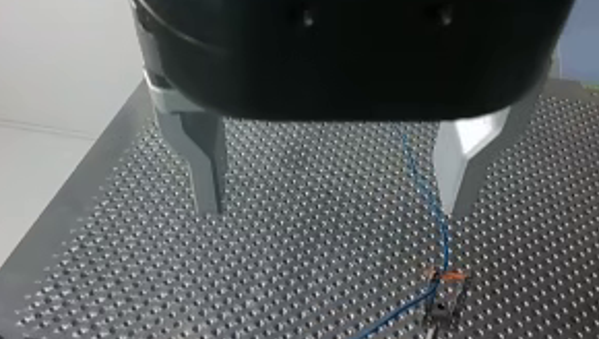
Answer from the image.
Who's closer to the camera, point (149, 311) or point (81, 71)?
1: point (81, 71)
2: point (149, 311)
Answer:
2
Who's closer to the camera, point (399, 282) or point (451, 298)?
1: point (451, 298)
2: point (399, 282)
Answer:
1
Who's closer to the camera, point (69, 104) or point (188, 249)?
1: point (69, 104)
2: point (188, 249)
Answer:
2
what is distance of point (352, 253) to the camera
1: 28.5 inches
2: 13.4 inches
Answer:
1
From point (149, 311), how far is point (81, 71)?
1: 53.2 inches
2: 14.4 inches
3: 27.7 inches
4: 102.2 inches
Answer:
1
